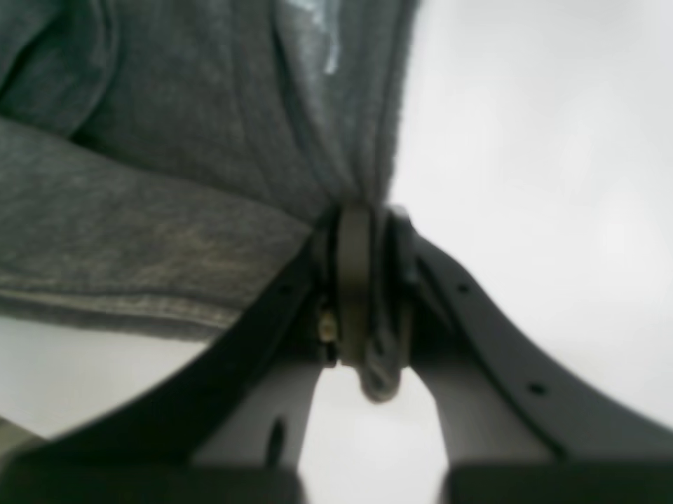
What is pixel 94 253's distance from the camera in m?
0.14

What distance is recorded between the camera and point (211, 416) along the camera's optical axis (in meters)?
0.06

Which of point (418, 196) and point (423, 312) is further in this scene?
point (418, 196)

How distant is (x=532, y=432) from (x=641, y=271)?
0.09 m

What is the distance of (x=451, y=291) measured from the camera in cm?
8.0

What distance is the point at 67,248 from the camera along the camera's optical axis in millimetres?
139

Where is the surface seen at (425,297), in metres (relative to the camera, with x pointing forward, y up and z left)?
(0.083, -0.010, -0.020)

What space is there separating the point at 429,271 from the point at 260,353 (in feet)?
0.14

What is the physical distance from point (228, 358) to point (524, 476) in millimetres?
47

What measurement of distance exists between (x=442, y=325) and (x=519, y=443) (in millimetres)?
26

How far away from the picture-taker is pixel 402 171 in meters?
0.12

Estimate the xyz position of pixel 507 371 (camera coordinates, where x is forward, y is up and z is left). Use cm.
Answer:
(5.9, -1.9, -2.8)

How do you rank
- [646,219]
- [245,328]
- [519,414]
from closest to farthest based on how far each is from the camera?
[519,414] < [245,328] < [646,219]

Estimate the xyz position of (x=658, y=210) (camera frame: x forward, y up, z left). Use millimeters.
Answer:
(104, 12, -95)

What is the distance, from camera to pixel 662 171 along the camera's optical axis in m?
0.10

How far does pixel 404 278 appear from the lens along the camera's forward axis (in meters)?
0.09

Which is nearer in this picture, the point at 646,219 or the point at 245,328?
the point at 245,328

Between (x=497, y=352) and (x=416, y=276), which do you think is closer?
(x=497, y=352)

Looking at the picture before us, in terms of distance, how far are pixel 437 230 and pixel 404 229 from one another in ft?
0.10

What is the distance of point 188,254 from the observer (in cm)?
13.5

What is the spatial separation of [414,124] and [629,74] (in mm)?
62

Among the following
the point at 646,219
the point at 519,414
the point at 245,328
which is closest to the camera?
the point at 519,414

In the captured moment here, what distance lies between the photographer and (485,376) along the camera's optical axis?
0.197 ft
